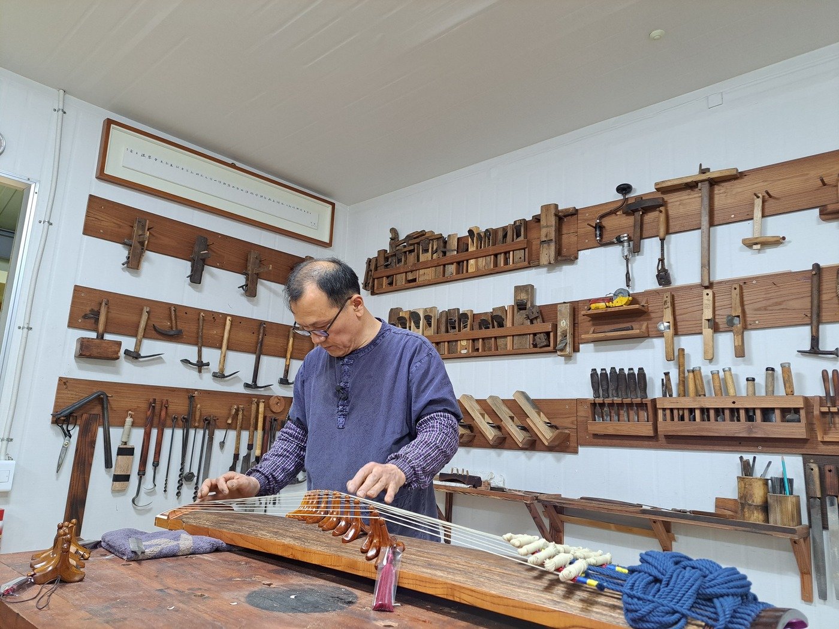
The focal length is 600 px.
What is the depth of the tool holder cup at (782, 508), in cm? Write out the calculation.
Opposite edges: (768, 510), (801, 510)
Actual size across the view ≈ 15.1 cm
Size in pixels = 801 - 768 = 33 px
Distance from the camera = focal length · actual size / size in pixels = 600 · 15.1 / 33 = 274.5 cm
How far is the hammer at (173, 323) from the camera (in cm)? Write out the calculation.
Opposite edges: (170, 306), (178, 336)
Actual size across the view ≈ 22.4 cm
Size in pixels = √((178 - 170)² + (336 - 306)²) = 31 px
Distance from the camera = focal length · actual size / size in pixels = 600 · 22.4 / 31 = 433.5 cm
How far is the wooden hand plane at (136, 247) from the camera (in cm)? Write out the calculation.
Opposite edges: (141, 218), (129, 270)
Actual size across the view ≈ 36.8 cm
Size in pixels = √((141 - 129)² + (270 - 218)²) = 53 px
Distance from the camera = focal length · actual size / size in pixels = 600 · 36.8 / 53 = 416.6 cm
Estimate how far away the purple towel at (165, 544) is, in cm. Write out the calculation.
Opposite edges: (100, 544), (226, 544)
Actual size across the view ≈ 37.1 cm
Size in pixels = 226 - 100 = 126 px
Distance from the camera = focal length · actual size / size in pixels = 600 · 37.1 / 126 = 176.7 cm
